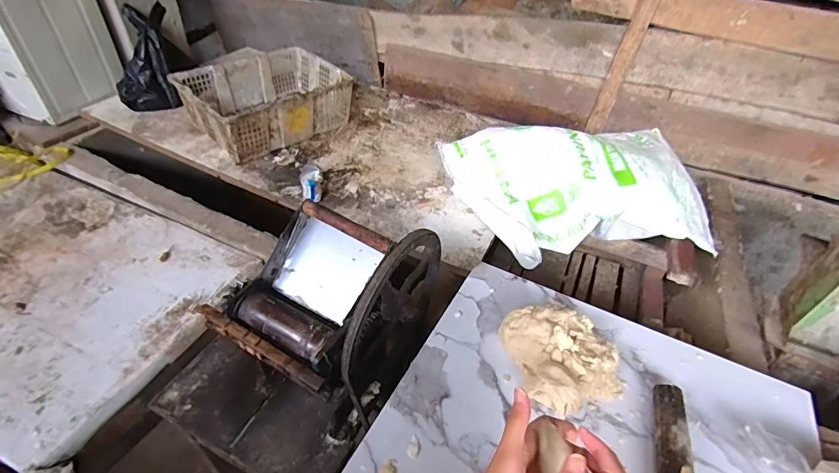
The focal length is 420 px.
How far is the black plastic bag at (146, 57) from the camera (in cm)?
139.3
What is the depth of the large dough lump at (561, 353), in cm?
56.9
